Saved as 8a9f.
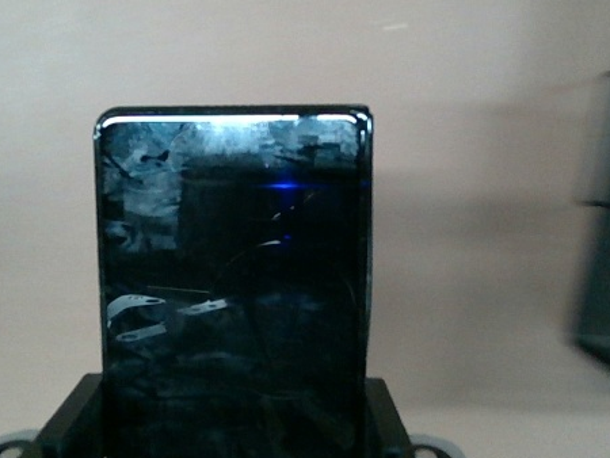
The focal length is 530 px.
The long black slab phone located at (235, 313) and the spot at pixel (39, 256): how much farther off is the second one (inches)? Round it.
7

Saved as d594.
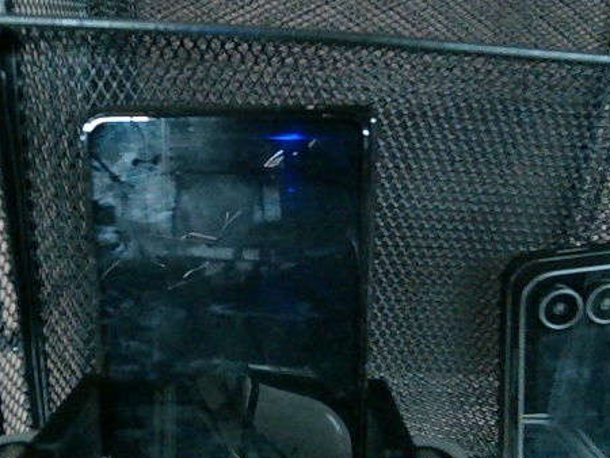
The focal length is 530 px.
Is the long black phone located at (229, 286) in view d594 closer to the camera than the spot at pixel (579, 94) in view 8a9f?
Yes.

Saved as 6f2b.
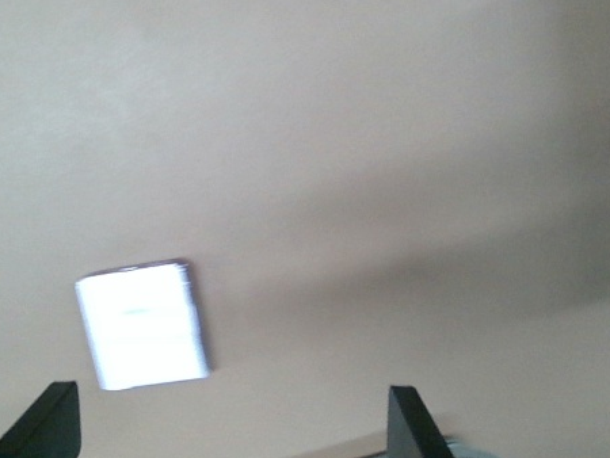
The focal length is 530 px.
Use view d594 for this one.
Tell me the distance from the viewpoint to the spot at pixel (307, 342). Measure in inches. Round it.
6

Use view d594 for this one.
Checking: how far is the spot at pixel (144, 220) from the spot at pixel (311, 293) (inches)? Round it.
2

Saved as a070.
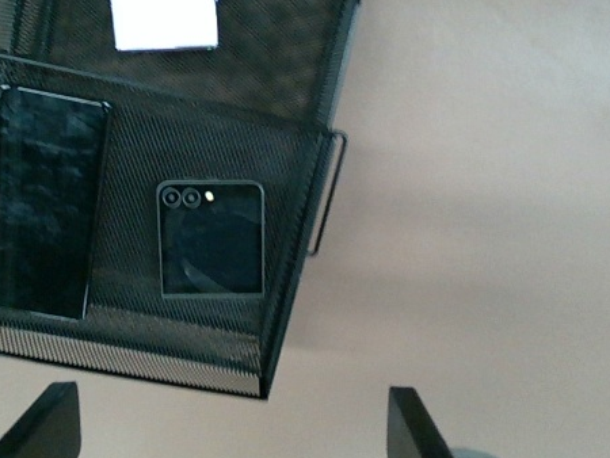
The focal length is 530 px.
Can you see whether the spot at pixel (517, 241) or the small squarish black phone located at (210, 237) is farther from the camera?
spot at pixel (517, 241)

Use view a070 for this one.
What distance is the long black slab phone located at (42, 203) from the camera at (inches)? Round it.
13

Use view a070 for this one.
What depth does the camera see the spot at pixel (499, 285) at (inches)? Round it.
21

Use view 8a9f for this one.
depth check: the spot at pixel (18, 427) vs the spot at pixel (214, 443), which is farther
spot at pixel (18, 427)

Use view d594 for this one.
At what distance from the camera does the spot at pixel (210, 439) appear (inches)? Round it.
6

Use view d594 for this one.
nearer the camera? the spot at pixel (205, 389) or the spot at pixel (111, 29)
spot at pixel (111, 29)

